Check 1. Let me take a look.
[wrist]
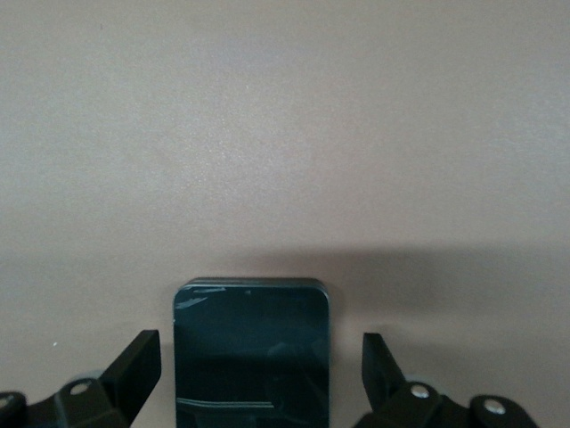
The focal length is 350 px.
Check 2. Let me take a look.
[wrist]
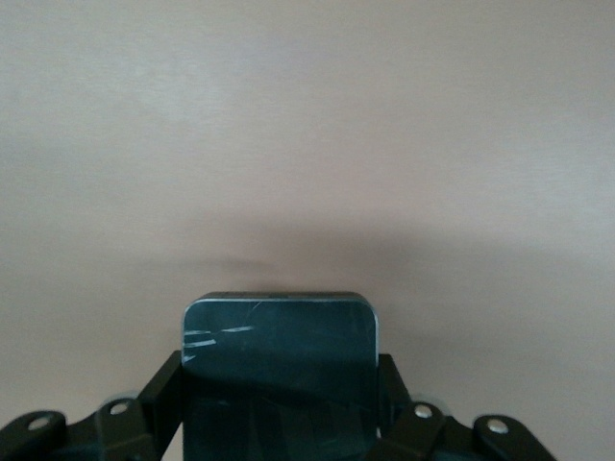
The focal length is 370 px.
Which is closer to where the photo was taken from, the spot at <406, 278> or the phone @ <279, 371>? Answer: phone @ <279, 371>
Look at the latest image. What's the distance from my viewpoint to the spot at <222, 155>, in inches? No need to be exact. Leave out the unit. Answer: 8
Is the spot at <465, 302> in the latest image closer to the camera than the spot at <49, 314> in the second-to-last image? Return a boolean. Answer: False
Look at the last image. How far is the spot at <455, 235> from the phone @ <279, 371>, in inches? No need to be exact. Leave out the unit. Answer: 5
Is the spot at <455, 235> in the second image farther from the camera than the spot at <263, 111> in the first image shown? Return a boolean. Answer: True
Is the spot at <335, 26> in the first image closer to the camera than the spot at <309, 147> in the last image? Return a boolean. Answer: True
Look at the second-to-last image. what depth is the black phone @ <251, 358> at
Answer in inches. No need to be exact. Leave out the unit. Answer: 6
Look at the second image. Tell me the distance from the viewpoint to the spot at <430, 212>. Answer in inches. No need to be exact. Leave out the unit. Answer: 8
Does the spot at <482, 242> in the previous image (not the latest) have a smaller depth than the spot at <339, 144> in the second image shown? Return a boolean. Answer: True
